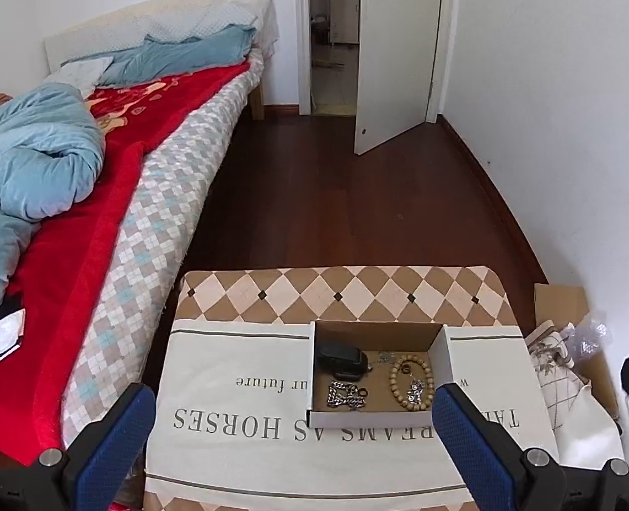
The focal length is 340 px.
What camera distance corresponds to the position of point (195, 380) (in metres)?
0.430

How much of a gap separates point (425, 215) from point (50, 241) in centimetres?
136.2

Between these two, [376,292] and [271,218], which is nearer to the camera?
[376,292]

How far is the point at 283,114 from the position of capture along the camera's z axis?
84.89 inches

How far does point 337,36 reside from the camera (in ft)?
13.152

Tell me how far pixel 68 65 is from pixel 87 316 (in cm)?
215.6

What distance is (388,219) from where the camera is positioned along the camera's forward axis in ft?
4.574

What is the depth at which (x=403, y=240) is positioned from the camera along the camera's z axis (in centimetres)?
130.8

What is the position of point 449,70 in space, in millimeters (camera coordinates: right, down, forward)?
(893, -1230, 1864)

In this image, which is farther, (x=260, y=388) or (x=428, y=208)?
(x=428, y=208)

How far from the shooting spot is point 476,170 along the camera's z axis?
65.46 inches

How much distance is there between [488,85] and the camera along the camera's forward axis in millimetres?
1415

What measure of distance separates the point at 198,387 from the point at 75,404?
192mm

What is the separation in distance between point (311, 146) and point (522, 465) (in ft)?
6.205

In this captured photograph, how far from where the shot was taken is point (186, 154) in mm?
845

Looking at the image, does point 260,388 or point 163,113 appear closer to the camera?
point 260,388

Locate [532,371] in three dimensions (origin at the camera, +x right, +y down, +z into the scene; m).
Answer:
(0.359, 0.177, 0.443)

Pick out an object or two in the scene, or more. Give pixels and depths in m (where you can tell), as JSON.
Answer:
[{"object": "bed", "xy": [113, 199], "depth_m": 0.634}, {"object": "black key fob", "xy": [337, 355], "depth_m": 0.412}, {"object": "half-open door", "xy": [393, 28], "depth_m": 1.401}, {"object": "wooden bead bracelet", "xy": [409, 385]}, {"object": "shallow white cardboard box", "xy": [447, 358], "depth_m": 0.395}, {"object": "cloth-covered table", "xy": [289, 431], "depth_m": 0.387}]
